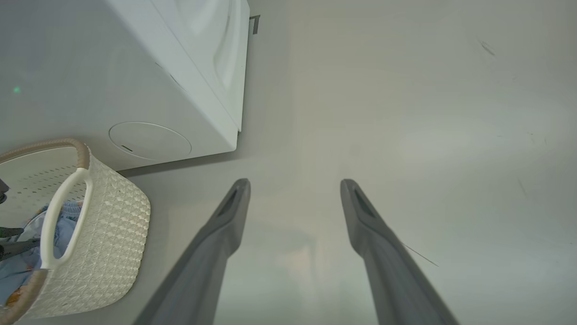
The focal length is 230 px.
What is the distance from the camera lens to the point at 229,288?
0.925 ft

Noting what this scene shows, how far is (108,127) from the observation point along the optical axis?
0.966 feet

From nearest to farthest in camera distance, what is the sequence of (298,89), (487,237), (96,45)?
(96,45), (487,237), (298,89)

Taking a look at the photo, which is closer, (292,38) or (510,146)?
(510,146)

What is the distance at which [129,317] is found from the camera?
289 millimetres

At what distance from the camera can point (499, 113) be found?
1.106 ft

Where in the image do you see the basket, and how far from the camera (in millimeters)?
[111, 231], 276 millimeters

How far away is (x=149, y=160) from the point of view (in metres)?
0.371

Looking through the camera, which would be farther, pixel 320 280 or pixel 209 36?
pixel 209 36

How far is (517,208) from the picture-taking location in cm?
26.4

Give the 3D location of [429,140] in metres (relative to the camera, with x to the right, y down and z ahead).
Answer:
(0.201, -0.031, 0.337)

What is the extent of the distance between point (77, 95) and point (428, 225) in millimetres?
427

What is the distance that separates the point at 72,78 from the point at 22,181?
265 mm

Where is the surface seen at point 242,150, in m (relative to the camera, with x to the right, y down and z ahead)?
(-0.083, -0.021, 0.402)

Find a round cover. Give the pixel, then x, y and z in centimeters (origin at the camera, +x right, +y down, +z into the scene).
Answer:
(150,138), at (-19.6, -3.3, 32.2)

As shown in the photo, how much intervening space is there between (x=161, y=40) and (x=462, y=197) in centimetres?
37.9

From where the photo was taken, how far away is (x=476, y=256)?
245 millimetres

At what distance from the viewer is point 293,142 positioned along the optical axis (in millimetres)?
387

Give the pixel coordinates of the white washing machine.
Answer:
(173, 89)

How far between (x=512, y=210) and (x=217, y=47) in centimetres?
44.4
